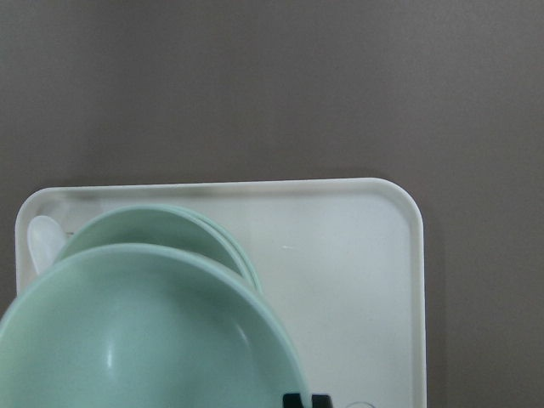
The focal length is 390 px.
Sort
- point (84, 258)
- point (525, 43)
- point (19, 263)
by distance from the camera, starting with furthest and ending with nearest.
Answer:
point (19, 263), point (525, 43), point (84, 258)

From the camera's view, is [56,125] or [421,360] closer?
[421,360]

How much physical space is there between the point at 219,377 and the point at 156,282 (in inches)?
2.26

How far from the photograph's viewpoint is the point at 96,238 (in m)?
0.261

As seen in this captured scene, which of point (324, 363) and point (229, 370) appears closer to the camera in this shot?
point (229, 370)

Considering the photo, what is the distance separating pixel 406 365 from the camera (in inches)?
10.62

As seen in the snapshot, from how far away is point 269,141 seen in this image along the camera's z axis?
286mm

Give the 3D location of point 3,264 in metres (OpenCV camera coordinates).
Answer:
(-0.222, 0.051, 0.323)

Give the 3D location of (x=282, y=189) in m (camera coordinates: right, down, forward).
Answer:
(0.007, -0.010, 0.282)

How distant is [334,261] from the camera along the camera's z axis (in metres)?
0.278

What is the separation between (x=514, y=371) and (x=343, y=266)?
13.1 centimetres

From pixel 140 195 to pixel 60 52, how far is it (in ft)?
0.444

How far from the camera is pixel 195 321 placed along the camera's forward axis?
0.202 metres

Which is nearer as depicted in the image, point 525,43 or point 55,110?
point 525,43

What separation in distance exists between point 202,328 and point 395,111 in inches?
7.44

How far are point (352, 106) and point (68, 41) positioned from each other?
0.230m

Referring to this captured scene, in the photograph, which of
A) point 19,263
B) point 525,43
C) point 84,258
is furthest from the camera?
point 19,263

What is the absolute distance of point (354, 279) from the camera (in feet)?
0.903

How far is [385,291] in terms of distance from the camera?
0.272 metres

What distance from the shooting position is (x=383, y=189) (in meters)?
0.268

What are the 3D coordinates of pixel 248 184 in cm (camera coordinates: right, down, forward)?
(-1.8, -1.4, 28.5)

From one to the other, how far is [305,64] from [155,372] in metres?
0.219

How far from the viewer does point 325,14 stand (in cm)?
27.9
